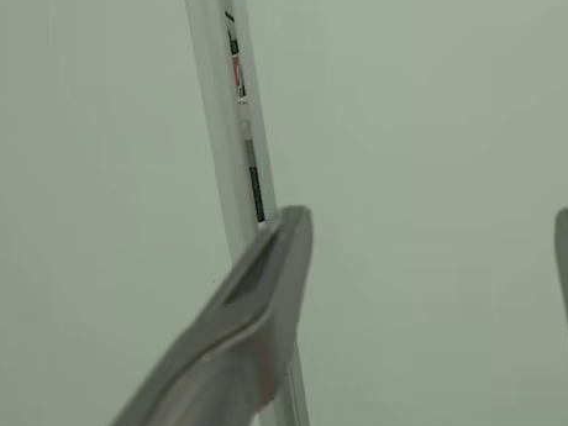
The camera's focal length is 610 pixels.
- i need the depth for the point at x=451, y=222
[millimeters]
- 680 mm from the camera.
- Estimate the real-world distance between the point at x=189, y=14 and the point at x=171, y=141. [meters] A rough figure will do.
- Around 0.14 m.
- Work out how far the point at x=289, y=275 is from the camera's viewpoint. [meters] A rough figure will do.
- Its depth is about 0.09 m.
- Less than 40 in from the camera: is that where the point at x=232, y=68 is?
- yep
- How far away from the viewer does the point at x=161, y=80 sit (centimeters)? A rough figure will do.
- I'd estimate 66 cm.
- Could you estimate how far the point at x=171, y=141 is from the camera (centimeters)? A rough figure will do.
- Looks like 67 cm.
